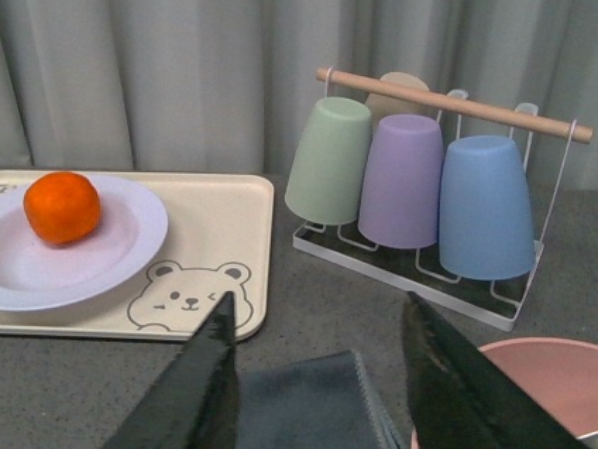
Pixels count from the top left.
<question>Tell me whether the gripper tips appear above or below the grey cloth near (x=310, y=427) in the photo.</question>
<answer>above</answer>
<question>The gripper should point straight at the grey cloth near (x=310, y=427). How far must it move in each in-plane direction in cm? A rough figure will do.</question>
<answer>right: 3 / down: 29</answer>
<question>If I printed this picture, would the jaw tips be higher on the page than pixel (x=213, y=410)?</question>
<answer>yes</answer>
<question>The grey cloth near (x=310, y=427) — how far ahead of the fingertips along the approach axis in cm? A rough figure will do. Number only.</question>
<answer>19</answer>
